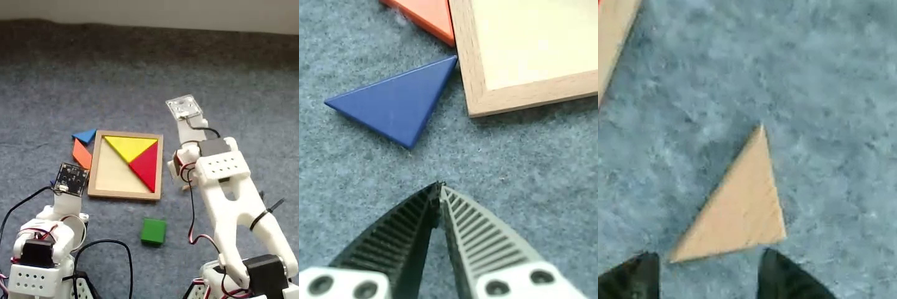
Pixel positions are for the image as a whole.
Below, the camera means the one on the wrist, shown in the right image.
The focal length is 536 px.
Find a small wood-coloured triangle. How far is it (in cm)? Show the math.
Position in the image: (740, 210)
Edges: (713, 191), (783, 238)
Size in the image = sqrt((783 - 713)^2 + (238 - 191)^2) = 84 px
Actual size: about 2.4 cm
Depth = focal length * actual size / size in the image = 536 * 2.4 / 84 = 15.3 cm
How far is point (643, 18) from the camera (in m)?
0.152
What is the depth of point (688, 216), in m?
0.164
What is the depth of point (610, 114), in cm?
15.8
